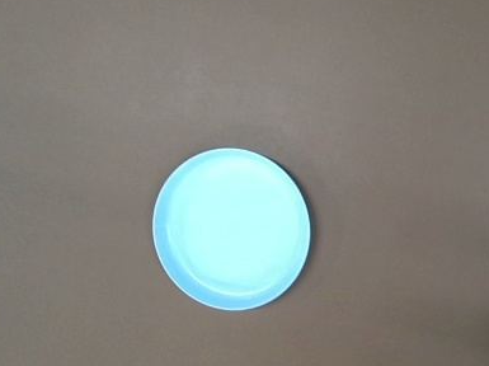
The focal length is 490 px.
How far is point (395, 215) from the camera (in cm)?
54.9
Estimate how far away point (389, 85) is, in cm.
53.3
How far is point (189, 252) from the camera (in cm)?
58.3
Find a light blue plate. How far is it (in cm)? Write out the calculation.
Pixel: (230, 212)
Endpoints: (231, 149), (231, 309)
Span in the image = 309 - 149 = 160 px
Real span ≈ 18.4 cm
Distance from the camera = focal length × real span / span in the image = 490 × 18.4 / 160 = 56.4 cm
